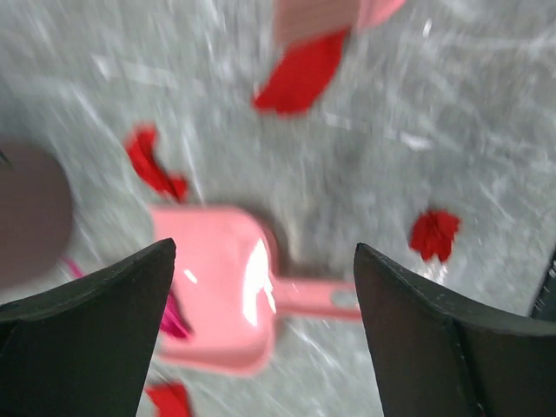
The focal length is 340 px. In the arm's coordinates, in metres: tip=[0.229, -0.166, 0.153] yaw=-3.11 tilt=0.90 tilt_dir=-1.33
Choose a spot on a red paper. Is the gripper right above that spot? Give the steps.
Red paper: pixel (307, 67)
Spot straight below the gripper: (315, 230)
Gap right in the picture ≈ -0.007 m
Gap up in the picture ≈ 0.135 m
Picture right, in the arm's axes = (cos(yaw), sin(yaw)) = (cos(-3.11), sin(-3.11)) = (-1.000, -0.032)
Picture up, in the arm's axes = (-sin(yaw), cos(yaw)) = (0.032, -1.000)
Move = gap right × picture right + gap up × picture up = -0.007 × (-1.000, -0.032) + 0.135 × (0.032, -1.000) = (0.011, -0.135) m
Goal = tip + move = (0.229, -0.166) + (0.011, -0.135) = (0.240, -0.301) m
Distance to move = √(0.011² + (-0.135)²) = 0.135 m
Lined up (within 0.02 m)? 0.135 ≥ 0.02, so no
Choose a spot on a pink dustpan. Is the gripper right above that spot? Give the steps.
Pink dustpan: pixel (230, 294)
Spot straight below the gripper: (315, 230)
Gap right in the picture ≈ -0.077 m
Gap up in the picture ≈ -0.061 m
Picture right, in the arm's axes = (cos(yaw), sin(yaw)) = (cos(-3.11), sin(-3.11)) = (-1.000, -0.032)
Picture up, in the arm's axes = (-sin(yaw), cos(yaw)) = (0.032, -1.000)
Move = gap right × picture right + gap up × picture up = -0.077 × (-1.000, -0.032) + (-0.061) × (0.032, -1.000) = (0.075, 0.063) m
Goal = tip + move = (0.229, -0.166) + (0.075, 0.063) = (0.304, -0.103) m
Distance to move = √(0.075² + 0.063²) = 0.098 m
Lined up (within 0.02 m)? 0.098 ≥ 0.02, so no
